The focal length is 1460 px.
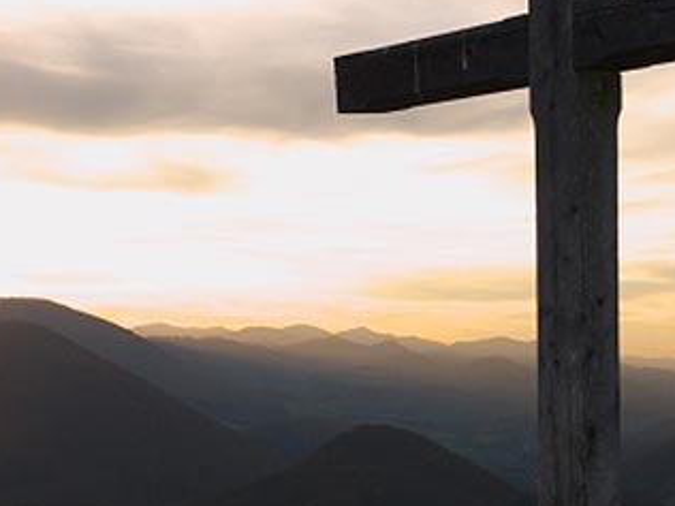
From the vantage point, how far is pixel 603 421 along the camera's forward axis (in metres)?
5.45

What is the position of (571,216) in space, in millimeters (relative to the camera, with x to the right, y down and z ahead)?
(864, -137, 5553)

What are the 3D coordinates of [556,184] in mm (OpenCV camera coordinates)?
(818, -259, 5615)

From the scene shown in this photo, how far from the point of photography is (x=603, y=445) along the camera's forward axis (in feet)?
17.8

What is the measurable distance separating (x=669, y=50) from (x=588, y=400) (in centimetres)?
131

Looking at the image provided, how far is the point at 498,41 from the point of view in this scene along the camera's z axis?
6.06 meters

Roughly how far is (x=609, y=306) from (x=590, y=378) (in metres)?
0.29

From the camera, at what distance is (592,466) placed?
5.40 m

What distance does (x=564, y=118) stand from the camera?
5.65m

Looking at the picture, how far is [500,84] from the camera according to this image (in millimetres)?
6092

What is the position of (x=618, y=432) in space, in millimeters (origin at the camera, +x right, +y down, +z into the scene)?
(1048, 674, 5627)

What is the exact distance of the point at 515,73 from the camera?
5.99 m

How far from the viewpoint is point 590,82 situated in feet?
18.6

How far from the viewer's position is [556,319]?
554 cm
